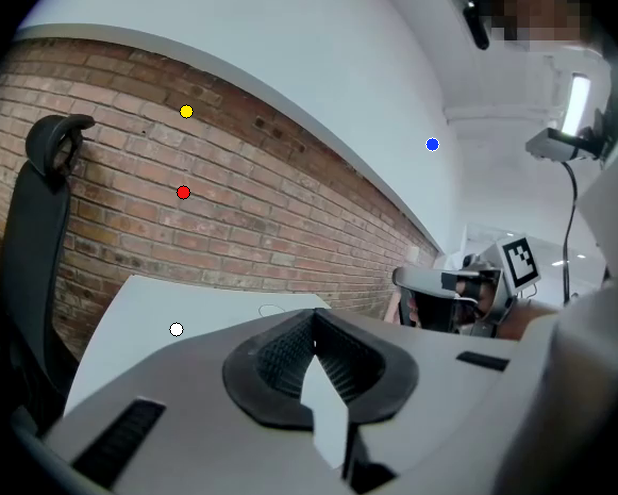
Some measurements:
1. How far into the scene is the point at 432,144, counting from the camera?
98 cm
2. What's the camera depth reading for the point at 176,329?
31 cm
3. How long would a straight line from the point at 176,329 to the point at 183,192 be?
39 cm
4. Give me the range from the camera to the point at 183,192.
41 cm
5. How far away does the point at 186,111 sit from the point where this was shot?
32 cm
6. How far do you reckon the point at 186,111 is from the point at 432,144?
163 cm
